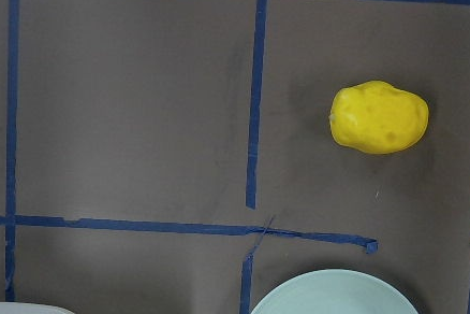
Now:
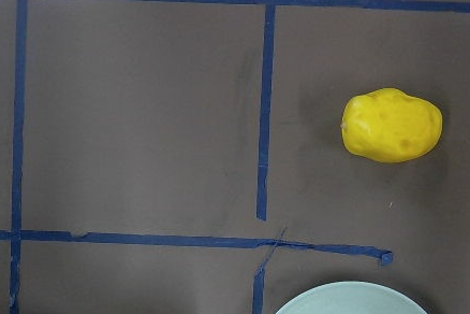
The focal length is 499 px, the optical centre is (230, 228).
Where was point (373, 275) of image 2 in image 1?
[358, 263]
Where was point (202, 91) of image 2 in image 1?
[193, 80]
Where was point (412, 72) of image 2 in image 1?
[401, 64]
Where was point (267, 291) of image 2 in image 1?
[255, 277]
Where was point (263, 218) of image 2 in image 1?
[252, 207]
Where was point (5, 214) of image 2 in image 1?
[0, 199]
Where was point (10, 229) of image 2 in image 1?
[4, 214]
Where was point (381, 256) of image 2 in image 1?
[366, 245]
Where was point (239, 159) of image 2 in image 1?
[230, 148]
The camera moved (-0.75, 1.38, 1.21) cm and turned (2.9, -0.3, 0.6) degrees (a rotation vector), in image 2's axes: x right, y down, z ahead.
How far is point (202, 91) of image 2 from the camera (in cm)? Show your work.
Same point in image 1: (193, 80)
Lens distortion: small
Without the rotation = (193, 80) rotated by (-2.9, 0.3, -0.6) degrees = (195, 108)
Parallax in y = 108 - 91 = 17 px
Pixels from centre = 108 - 228 = -120 px
Depth = (focal length * move down - pixels from centre * move ahead) / parallax = (499 * 1.38 - (-120) * 1.21) / 17 = (688.62 - (-145.2)) / 17 = 833.82 / 17 = 49.0 cm
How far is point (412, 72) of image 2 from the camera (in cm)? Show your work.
Same point in image 1: (401, 64)
Lens distortion: small
Without the rotation = (401, 64) rotated by (-2.9, 0.3, -0.6) degrees = (400, 90)
Parallax in y = 90 - 72 = 18 px
Pixels from centre = 90 - 228 = -138 px
Depth = (focal length * move down - pixels from centre * move ahead) / parallax = (499 * 1.38 - (-138) * 1.21) / 18 = (688.62 - (-166.98)) / 18 = 855.6 / 18 = 47.5 cm
